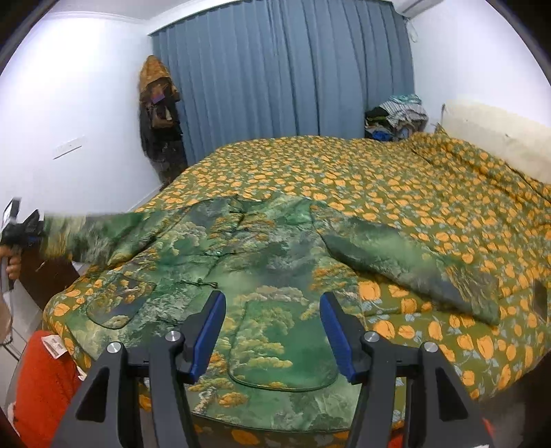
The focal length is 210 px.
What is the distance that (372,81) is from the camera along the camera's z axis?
5.664 ft

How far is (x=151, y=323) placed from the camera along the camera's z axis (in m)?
0.282

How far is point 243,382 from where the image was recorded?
0.664 ft

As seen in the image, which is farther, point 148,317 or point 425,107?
point 425,107

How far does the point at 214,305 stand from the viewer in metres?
0.103

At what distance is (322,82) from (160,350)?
2526 millimetres

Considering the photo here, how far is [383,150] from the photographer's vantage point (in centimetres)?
121.2

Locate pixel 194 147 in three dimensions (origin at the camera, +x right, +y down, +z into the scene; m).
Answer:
(-1.012, -1.187, 2.457)

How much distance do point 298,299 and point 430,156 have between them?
1.285 metres

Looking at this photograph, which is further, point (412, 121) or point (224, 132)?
point (224, 132)

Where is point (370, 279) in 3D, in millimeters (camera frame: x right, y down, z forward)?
(181, 76, 353)

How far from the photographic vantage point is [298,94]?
1934 mm

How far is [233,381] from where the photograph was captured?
0.204 metres

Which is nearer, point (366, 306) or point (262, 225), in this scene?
point (366, 306)

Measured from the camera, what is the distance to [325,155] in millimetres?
1101

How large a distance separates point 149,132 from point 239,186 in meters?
1.855

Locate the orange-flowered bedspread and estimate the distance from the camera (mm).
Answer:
(396, 179), 780 mm

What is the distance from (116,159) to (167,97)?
0.857 m
